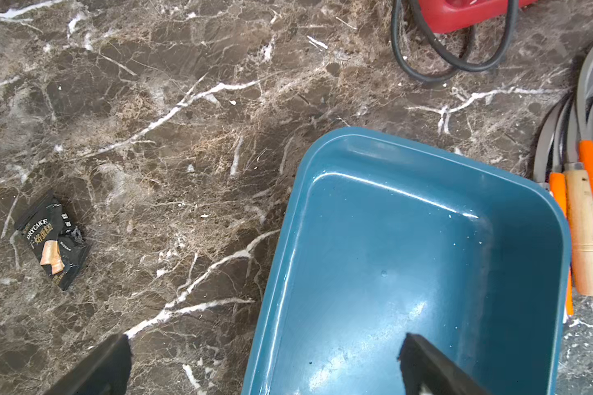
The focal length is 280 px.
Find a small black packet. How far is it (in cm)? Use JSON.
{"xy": [47, 226], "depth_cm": 25.8}
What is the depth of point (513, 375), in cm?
25.0
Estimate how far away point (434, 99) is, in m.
0.320
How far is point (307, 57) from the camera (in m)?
0.315
